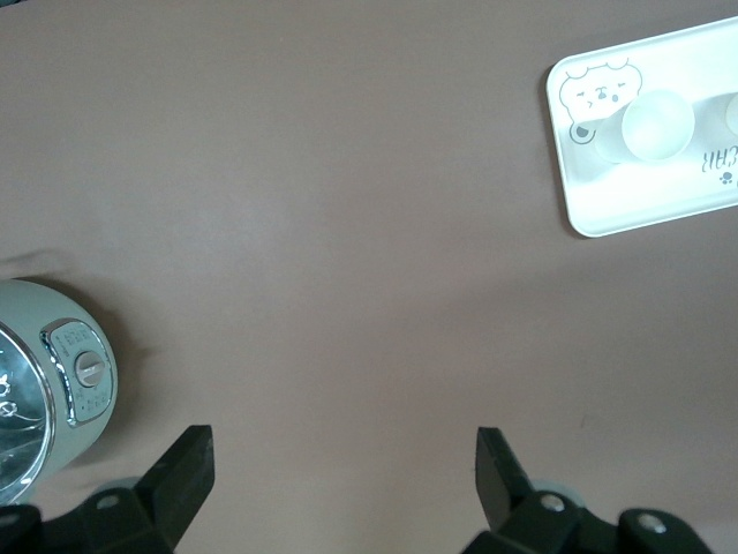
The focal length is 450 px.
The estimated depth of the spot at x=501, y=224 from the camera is 0.569 meters.
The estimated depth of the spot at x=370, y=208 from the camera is 0.566 meters.
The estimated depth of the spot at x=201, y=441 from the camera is 0.139 meters.
